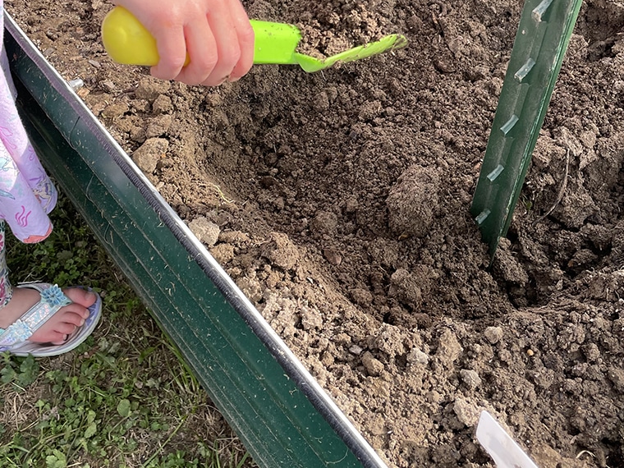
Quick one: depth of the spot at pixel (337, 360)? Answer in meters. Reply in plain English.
In camera coordinates, the spot at pixel (337, 360) has a depth of 0.720 meters.

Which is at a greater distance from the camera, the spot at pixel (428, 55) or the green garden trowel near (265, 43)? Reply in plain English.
Comparing how far the spot at pixel (428, 55) and the green garden trowel near (265, 43) are from the camera, the farther is the spot at pixel (428, 55).

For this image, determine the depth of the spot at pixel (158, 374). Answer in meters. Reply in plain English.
The estimated depth of the spot at pixel (158, 374) from the camera is 0.867 meters.

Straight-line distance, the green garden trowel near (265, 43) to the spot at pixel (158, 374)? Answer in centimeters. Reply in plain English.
The spot at pixel (158, 374) lies at a distance from the green garden trowel near (265, 43) of about 29.5 centimeters.

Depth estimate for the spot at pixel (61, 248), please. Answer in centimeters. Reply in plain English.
Measured from the camera, the spot at pixel (61, 248) is 94.7 centimeters away.

